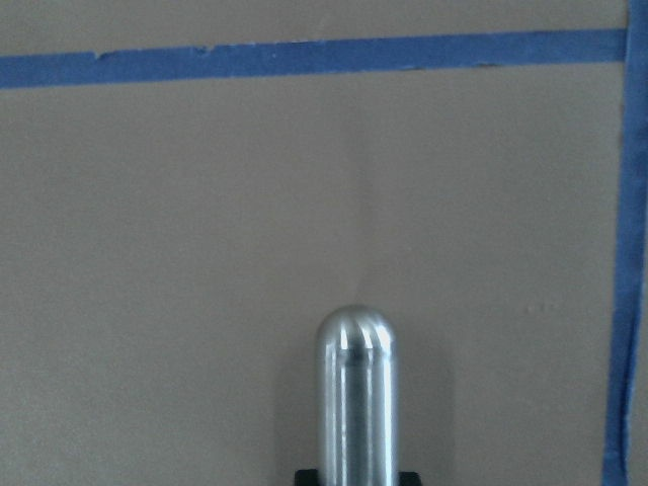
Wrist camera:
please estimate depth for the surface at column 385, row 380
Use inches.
6.2in from the camera.
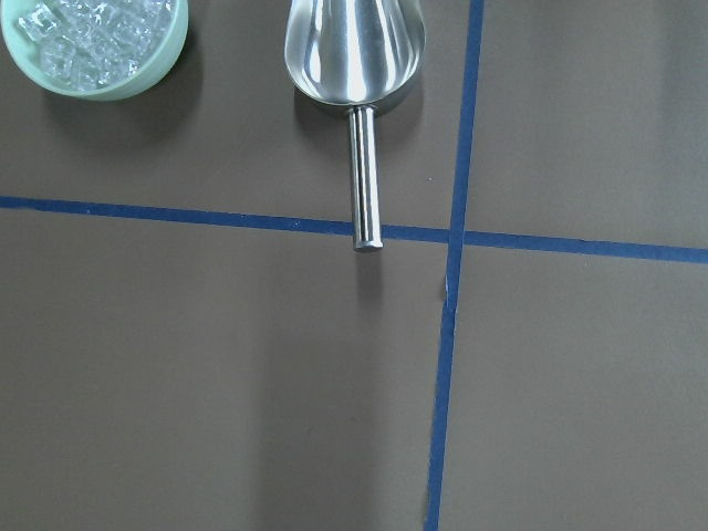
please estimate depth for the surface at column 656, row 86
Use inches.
14.2in from the camera.
